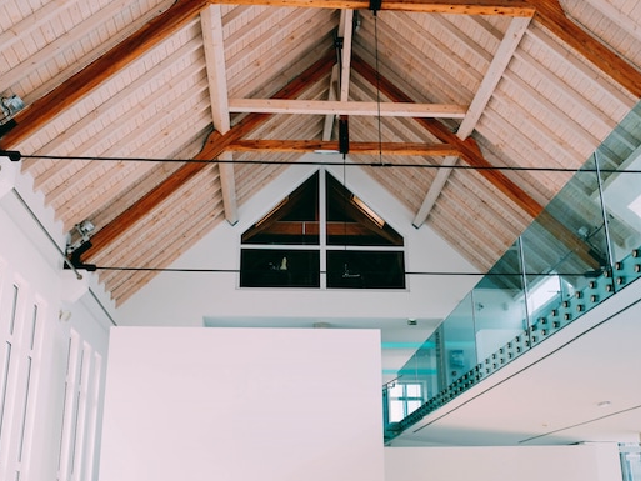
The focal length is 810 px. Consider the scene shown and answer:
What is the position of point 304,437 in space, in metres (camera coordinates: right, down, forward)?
(-0.21, 2.52, 10.41)

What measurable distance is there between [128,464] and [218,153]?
5.04 meters

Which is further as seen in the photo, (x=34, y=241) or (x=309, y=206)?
(x=309, y=206)

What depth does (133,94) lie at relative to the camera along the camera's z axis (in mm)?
10158

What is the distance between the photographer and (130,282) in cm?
1580

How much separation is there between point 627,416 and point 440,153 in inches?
196

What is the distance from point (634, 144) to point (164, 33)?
5.17m

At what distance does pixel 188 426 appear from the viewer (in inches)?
409

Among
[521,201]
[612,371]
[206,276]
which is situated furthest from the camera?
[206,276]

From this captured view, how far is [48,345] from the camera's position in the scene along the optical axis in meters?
11.2

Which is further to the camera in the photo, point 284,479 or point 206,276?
point 206,276

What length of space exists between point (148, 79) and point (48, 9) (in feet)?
7.76

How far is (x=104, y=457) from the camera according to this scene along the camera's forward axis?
10229 millimetres

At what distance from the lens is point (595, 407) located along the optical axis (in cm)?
1157

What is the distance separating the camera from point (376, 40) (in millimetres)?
12739

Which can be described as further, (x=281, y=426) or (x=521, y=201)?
(x=521, y=201)

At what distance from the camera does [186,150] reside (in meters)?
13.1

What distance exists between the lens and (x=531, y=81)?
430 inches

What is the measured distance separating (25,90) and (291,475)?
5.55 metres

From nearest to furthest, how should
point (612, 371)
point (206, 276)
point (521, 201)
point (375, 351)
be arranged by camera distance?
point (612, 371)
point (375, 351)
point (521, 201)
point (206, 276)

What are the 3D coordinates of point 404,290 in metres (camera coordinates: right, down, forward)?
(1.75, 1.04, 17.02)

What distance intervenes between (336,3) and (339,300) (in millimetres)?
8435

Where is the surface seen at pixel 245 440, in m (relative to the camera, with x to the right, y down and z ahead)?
(-0.95, 2.54, 10.36)
